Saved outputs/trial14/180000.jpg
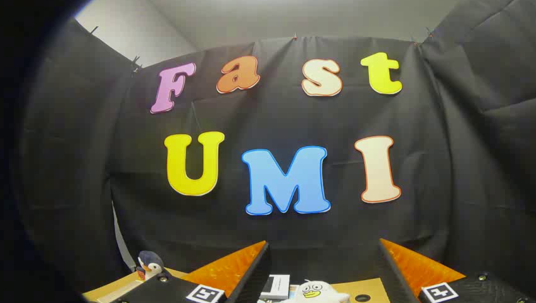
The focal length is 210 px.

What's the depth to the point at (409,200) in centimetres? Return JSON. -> {"answer_cm": 68.5}
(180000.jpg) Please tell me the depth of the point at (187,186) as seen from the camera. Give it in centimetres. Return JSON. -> {"answer_cm": 96.6}
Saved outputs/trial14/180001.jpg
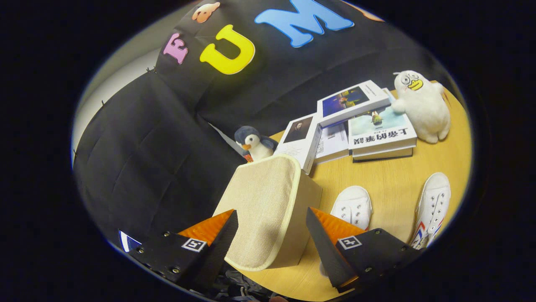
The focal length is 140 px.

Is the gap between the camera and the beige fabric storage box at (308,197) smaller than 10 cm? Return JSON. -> {"answer": false}
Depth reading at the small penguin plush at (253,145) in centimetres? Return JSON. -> {"answer_cm": 54.1}
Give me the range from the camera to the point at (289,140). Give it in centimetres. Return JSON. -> {"answer_cm": 51.2}
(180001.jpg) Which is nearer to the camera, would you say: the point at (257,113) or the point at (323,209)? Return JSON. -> {"answer": "point at (323,209)"}
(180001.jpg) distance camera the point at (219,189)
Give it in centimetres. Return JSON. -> {"answer_cm": 104.5}
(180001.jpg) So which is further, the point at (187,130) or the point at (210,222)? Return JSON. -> {"answer": "point at (187,130)"}
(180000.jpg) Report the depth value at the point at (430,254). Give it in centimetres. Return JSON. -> {"answer_cm": 54.8}
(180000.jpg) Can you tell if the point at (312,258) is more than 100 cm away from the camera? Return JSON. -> {"answer": false}
